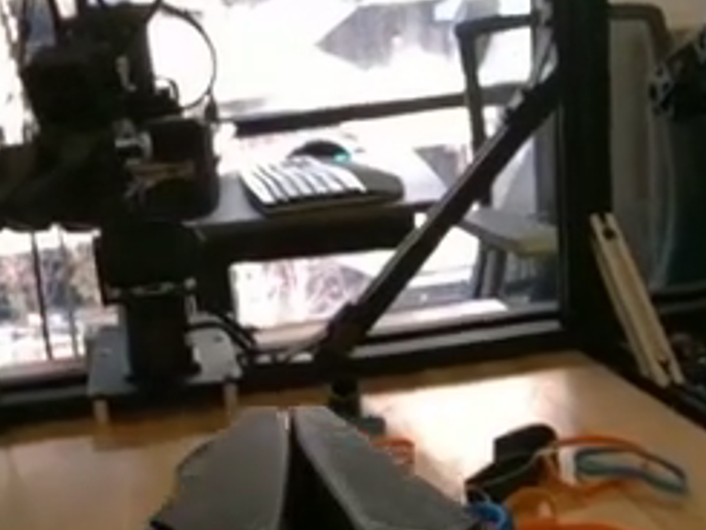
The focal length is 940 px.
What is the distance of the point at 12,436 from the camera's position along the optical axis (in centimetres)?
70.5

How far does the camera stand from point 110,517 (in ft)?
1.860

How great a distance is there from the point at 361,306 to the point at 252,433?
703 mm

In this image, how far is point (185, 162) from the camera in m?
0.570

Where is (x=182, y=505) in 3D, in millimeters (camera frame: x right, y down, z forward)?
(-14, 20, 77)

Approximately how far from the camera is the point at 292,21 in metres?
3.442

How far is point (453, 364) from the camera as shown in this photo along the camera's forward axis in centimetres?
81.2

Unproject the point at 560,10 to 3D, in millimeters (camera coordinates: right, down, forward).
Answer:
(158, -201, 779)

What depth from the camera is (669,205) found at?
947 mm

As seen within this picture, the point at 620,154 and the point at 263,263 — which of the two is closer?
the point at 620,154

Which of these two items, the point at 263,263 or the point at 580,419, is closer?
the point at 580,419

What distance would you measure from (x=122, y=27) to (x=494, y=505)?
1.273 feet

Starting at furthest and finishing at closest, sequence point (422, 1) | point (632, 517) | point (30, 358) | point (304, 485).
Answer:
point (422, 1), point (30, 358), point (632, 517), point (304, 485)

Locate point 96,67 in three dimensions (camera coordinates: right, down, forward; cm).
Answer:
(-16.2, -12.4, 57.1)

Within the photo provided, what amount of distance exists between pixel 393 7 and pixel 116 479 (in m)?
3.105

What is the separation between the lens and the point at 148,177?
0.569m

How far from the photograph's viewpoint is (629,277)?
2.627ft

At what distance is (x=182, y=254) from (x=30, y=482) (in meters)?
0.211

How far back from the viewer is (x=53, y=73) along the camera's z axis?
1.838ft

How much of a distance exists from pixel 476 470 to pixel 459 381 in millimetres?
167

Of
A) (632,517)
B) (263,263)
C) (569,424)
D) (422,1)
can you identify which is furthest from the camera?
(422,1)

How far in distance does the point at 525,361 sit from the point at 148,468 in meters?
0.339

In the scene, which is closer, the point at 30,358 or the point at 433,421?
the point at 433,421
